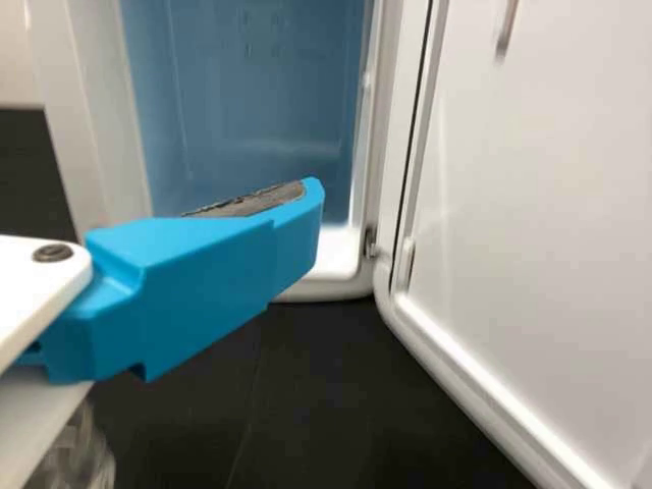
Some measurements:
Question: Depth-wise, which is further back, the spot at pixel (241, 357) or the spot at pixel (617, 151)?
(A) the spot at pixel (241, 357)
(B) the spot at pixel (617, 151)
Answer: (A)

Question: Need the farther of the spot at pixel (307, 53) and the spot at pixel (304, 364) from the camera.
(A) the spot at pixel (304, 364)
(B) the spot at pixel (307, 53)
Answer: (B)

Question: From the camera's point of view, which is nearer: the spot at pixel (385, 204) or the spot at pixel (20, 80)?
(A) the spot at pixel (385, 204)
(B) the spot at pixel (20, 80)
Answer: (A)

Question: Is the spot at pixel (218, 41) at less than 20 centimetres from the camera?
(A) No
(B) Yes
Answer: (A)

